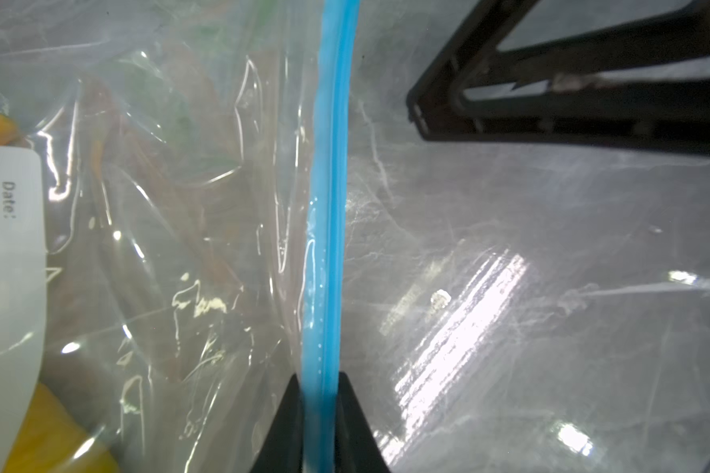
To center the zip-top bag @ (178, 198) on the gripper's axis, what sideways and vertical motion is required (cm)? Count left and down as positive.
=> (+7.3, -4.1)
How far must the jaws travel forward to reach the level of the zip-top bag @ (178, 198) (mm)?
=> 68
